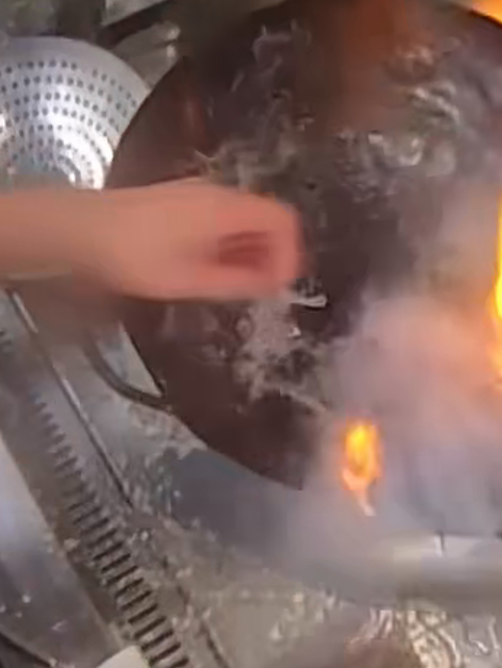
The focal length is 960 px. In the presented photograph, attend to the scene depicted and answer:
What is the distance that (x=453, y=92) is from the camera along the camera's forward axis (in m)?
0.859

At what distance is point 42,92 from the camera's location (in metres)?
0.914

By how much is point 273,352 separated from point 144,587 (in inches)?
9.04

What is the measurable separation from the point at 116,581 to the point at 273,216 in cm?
38.2

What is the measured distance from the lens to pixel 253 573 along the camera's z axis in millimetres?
820

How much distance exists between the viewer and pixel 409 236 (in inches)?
33.88

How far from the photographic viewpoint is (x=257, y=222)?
0.581 m

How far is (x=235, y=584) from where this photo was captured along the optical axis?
817 millimetres

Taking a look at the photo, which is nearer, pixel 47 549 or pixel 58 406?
pixel 47 549

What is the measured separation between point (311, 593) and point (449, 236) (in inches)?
12.85

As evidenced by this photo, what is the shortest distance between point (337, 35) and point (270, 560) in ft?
1.488

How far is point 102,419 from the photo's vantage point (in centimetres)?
86.6

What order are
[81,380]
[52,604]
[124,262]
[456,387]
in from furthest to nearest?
1. [81,380]
2. [52,604]
3. [456,387]
4. [124,262]

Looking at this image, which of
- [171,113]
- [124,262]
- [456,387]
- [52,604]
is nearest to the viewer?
[124,262]

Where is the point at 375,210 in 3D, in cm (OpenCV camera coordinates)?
(10.9, -11.0, 86.3)

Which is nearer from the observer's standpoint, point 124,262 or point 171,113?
point 124,262

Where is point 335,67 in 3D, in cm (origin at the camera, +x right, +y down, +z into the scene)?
(7.4, -23.4, 84.7)

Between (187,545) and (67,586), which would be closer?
(67,586)

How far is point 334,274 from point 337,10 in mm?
231

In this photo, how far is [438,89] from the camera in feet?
2.817

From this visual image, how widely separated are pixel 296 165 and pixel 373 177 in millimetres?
76

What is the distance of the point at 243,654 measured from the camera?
79.6 centimetres

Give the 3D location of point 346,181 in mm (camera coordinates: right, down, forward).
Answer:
(85, -138, 880)
